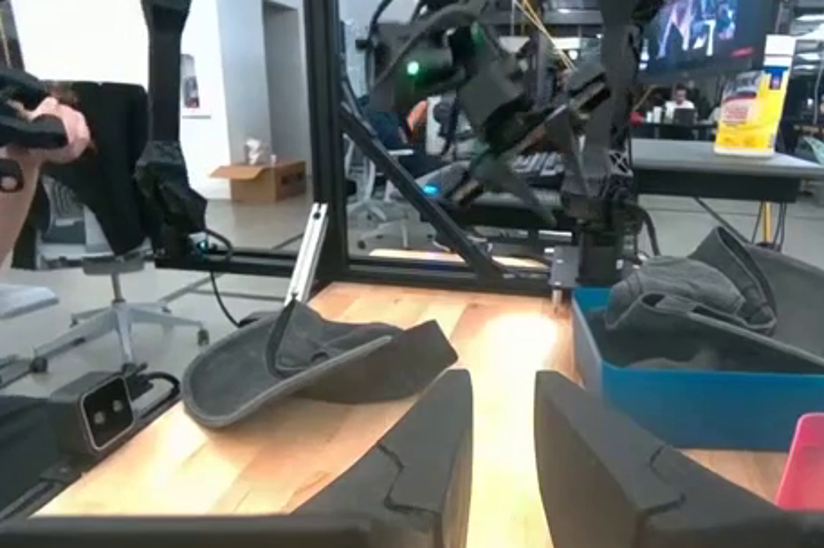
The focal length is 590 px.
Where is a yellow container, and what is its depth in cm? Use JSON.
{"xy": [750, 101], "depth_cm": 105.2}
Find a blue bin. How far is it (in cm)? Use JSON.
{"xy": [705, 410], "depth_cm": 42.4}
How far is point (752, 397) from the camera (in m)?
0.42
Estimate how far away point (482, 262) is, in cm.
78.0
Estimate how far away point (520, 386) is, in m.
0.54
